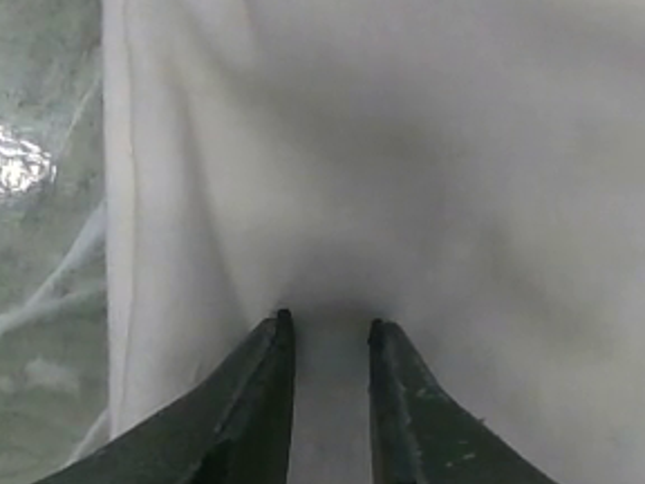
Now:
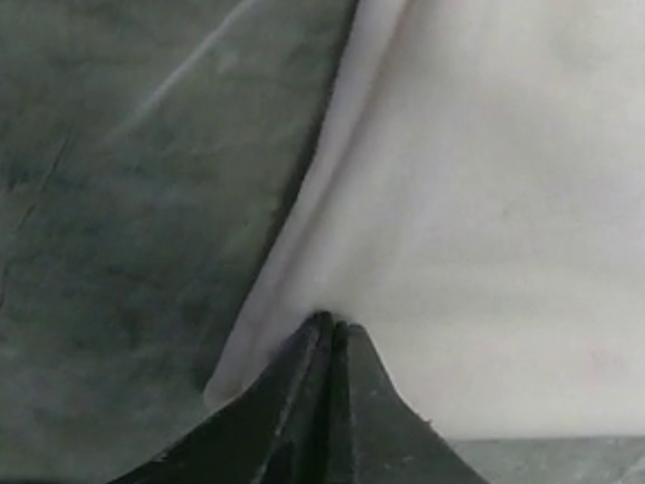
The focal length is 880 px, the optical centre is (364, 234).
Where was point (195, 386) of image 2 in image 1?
out of view
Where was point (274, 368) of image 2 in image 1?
on the gripper
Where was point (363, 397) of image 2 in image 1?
on the gripper
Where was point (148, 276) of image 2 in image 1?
out of view
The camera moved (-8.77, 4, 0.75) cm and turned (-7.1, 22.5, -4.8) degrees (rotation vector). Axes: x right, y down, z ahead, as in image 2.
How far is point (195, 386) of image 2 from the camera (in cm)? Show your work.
Match in image 1: out of view, so can't triangulate
Estimated depth: about 14.7 cm
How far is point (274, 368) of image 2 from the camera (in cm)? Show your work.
Match in image 1: it moves with the camera, so can't triangulate
Estimated depth: about 11.8 cm
